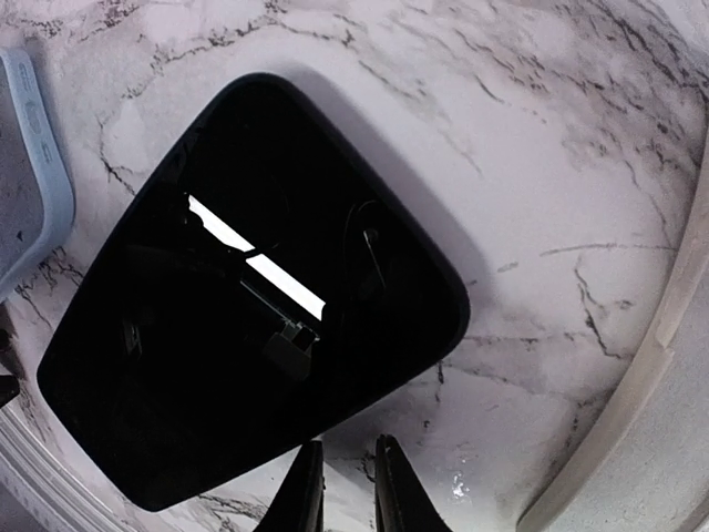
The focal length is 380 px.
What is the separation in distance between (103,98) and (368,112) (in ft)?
0.247

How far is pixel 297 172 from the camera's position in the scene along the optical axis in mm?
77

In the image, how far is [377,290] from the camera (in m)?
0.079

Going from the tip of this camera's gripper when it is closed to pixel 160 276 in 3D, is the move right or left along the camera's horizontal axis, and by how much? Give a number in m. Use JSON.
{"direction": "left", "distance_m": 0.047}

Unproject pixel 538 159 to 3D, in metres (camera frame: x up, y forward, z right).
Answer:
(0.022, 0.071, 0.041)

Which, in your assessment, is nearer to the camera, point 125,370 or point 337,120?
point 337,120

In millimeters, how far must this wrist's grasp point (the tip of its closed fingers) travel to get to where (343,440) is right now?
5

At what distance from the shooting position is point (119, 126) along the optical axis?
8.7 cm

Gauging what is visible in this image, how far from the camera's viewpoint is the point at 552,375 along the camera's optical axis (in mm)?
81

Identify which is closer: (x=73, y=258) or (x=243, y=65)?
(x=243, y=65)

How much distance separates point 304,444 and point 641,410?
9.2 centimetres

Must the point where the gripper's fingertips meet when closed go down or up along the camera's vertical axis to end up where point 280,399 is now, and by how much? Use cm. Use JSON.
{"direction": "up", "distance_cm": 1.8}

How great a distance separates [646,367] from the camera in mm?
75

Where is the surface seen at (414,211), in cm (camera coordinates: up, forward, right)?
(1.1, 7.9, 1.5)

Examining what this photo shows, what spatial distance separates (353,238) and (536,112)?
48mm

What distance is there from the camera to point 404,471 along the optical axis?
7.5cm

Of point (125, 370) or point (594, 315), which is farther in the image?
point (125, 370)

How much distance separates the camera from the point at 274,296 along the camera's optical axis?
83 millimetres

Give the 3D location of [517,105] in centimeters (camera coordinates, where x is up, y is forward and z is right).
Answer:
(3.3, 7.0, 3.6)

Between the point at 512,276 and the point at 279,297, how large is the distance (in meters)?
0.051

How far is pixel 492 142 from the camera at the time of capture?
0.238 ft

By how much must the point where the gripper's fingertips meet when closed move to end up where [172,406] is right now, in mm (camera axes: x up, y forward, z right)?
(11, 3, -51)

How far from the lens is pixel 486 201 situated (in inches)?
2.97

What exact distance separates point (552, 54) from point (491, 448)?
97mm

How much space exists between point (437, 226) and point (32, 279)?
137 mm
